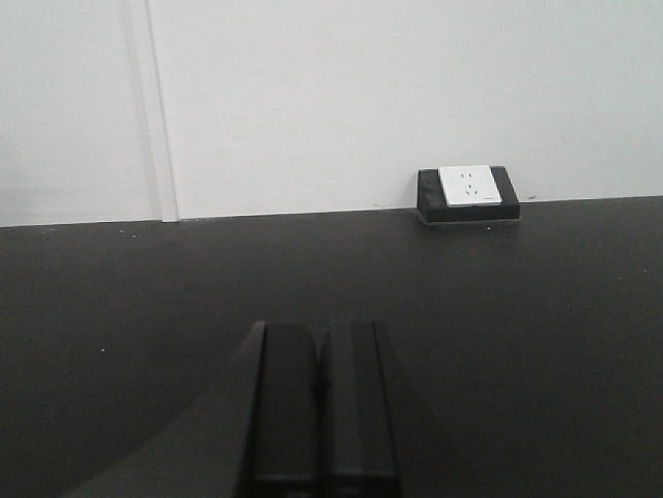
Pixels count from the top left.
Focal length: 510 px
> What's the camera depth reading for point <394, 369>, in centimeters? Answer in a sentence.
It's roughly 9.9cm from the lens.
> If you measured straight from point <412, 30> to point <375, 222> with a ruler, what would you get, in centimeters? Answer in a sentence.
It comes to 30.0cm.
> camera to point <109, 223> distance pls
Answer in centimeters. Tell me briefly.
About 86.2cm.
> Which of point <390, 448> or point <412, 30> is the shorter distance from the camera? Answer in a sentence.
It looks like point <390, 448> is nearer.
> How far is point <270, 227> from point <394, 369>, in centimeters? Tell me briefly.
Looks like 71.8cm.
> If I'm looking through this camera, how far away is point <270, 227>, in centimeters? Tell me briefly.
81.0cm.
